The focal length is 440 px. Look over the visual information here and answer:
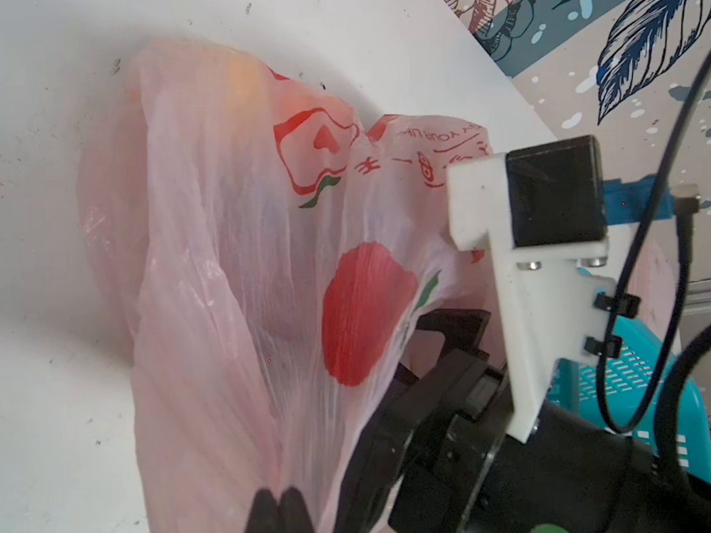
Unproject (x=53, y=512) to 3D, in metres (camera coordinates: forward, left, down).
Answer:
(0.189, 0.142, 0.109)

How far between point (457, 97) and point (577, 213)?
42.6 cm

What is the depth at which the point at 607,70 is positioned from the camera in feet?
2.124

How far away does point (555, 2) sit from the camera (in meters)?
0.584

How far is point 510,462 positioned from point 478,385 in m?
0.026

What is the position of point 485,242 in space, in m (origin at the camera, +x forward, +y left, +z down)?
(0.165, -0.043, -0.008)

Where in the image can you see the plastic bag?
(226, 253)

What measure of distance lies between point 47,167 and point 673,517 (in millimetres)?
293

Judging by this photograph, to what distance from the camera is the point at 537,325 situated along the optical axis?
0.548 feet

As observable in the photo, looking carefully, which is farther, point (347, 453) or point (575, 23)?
point (575, 23)

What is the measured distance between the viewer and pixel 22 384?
18.9 centimetres

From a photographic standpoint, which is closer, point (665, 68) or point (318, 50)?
point (318, 50)

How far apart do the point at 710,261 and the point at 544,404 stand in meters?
0.889

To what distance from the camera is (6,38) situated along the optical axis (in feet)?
0.696

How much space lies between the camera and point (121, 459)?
214 millimetres

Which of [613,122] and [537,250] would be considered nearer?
[537,250]

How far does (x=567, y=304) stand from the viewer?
0.180 metres

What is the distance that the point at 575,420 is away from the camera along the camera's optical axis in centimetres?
18.0
